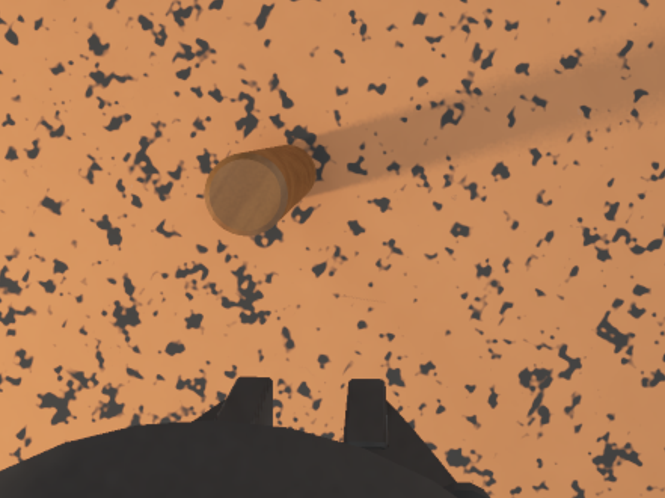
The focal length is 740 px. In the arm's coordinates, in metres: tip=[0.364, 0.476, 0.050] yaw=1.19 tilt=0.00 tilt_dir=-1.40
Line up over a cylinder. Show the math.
Cylinder: at (258, 187)
Spot straight below the gripper: (342, 269)
Offset right in the picture ≈ -0.016 m
Offset up in the picture ≈ 0.034 m
Picture right, in the arm's axes = (cos(yaw), sin(yaw)) = (cos(1.19), sin(1.19)) = (0.372, 0.928)
Picture up, in the arm's axes = (-sin(yaw), cos(yaw)) = (-0.928, 0.372)
Move = offset right × picture right + offset up × picture up = -0.016 × (0.372, 0.928) + 0.034 × (-0.928, 0.372) = (-0.038, -0.002) m
New position = tip + move = (0.364, 0.476) + (-0.038, -0.002) = (0.326, 0.474) m
Length of the move = √((-0.038)² + (-0.002)²) = 0.038 m
Lined up to begin with (within 0.02 m)? 0.038 ≥ 0.02, so no
